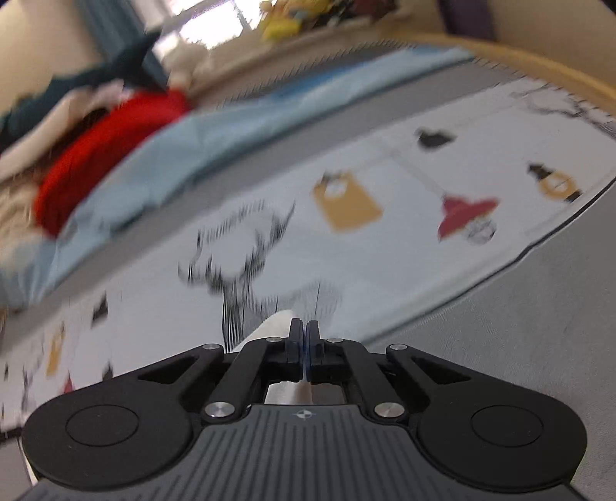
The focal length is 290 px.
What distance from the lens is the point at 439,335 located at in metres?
0.197

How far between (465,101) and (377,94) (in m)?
0.212

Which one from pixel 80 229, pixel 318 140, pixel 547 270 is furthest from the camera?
pixel 80 229

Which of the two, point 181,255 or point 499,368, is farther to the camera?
point 181,255

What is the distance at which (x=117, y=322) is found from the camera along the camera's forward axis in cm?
37.7

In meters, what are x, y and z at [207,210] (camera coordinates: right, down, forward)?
(-0.171, -0.084, 0.478)

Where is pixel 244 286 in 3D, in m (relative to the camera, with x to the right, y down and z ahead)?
(-0.068, 0.032, 0.317)

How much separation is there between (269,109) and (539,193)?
0.585 metres

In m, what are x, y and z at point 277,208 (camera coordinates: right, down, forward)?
(-0.039, -0.068, 0.391)

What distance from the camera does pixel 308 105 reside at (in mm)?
589

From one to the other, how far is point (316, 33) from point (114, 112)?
0.832 metres

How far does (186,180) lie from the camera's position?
0.580 m

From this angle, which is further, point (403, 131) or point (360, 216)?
point (403, 131)

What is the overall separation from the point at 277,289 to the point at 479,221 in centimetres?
21.9

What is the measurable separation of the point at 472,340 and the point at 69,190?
3.034 feet

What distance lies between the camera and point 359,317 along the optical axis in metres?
0.238

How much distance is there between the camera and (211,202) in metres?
0.489

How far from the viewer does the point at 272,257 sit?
0.330 m

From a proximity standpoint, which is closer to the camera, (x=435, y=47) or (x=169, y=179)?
(x=169, y=179)

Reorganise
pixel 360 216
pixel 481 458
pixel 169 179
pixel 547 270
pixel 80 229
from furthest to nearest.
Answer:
1. pixel 80 229
2. pixel 169 179
3. pixel 360 216
4. pixel 547 270
5. pixel 481 458

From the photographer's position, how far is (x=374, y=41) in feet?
3.149

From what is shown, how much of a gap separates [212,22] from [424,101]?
5.944 ft

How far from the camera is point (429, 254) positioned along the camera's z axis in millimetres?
250
